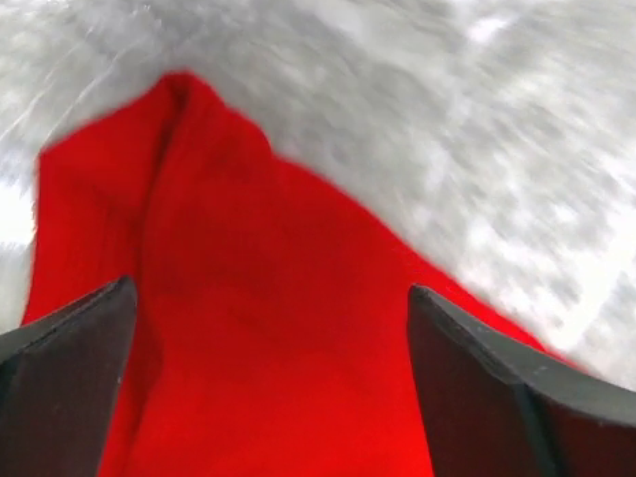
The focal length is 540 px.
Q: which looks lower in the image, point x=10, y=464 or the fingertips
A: point x=10, y=464
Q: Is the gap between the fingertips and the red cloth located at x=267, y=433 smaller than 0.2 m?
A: yes
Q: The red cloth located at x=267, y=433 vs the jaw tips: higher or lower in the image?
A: lower
